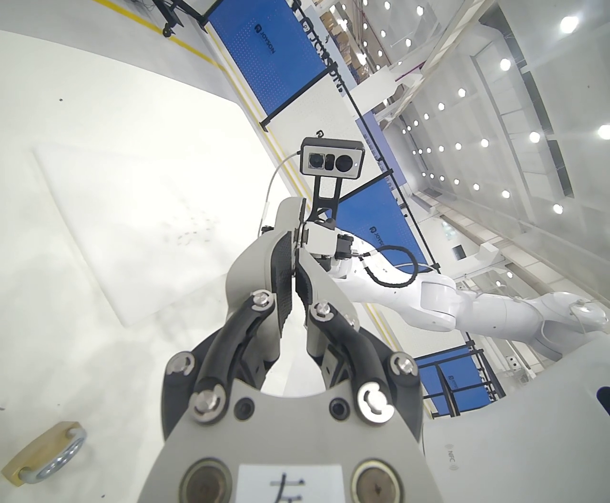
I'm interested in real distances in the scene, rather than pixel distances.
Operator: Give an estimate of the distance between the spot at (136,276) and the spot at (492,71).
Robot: I'd say 9413 millimetres.
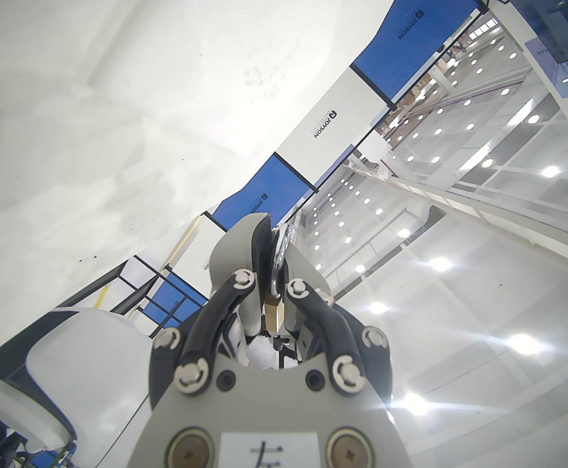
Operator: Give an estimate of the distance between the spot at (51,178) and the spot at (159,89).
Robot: I'd say 73 millimetres.
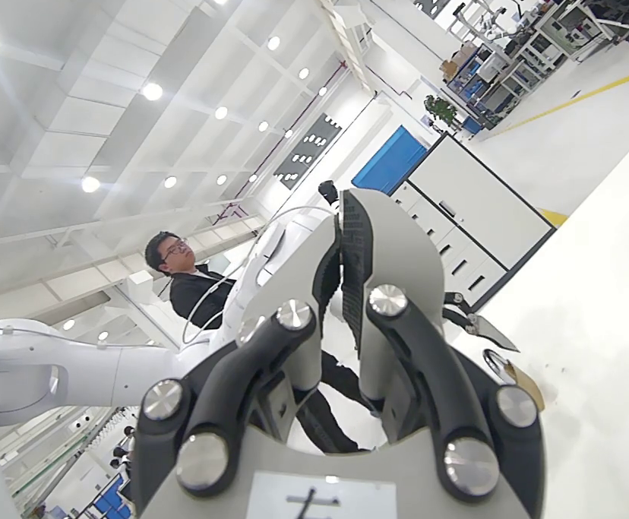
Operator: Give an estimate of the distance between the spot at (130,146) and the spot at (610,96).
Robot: I'd say 4958 millimetres.
